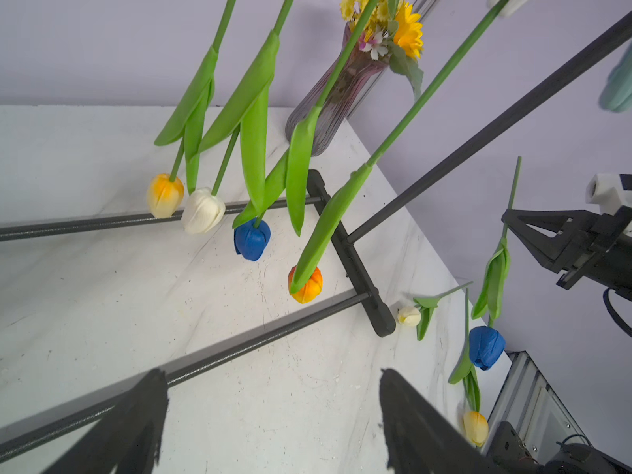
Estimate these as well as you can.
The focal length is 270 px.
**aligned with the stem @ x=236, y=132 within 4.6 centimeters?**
No

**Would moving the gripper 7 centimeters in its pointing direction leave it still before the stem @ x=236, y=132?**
Yes

